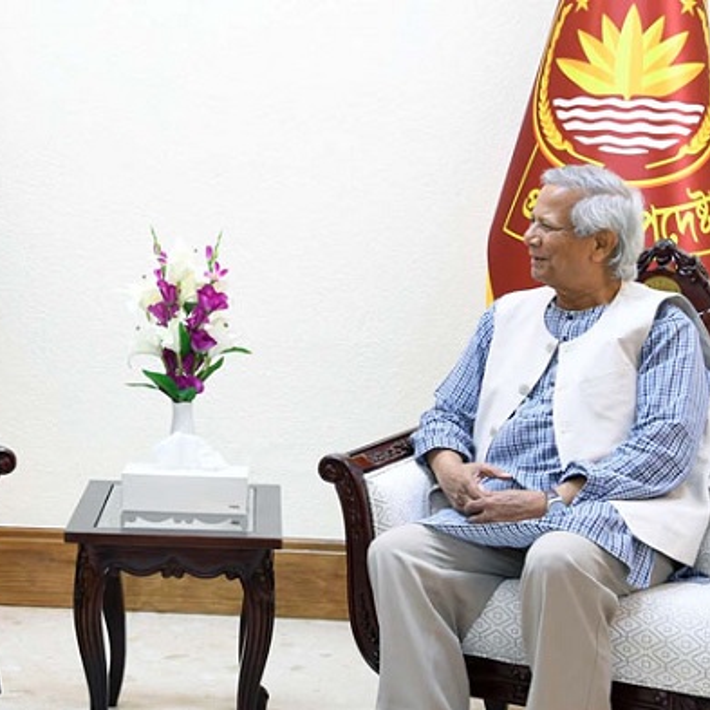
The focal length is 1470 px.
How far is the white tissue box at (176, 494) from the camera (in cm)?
321.1
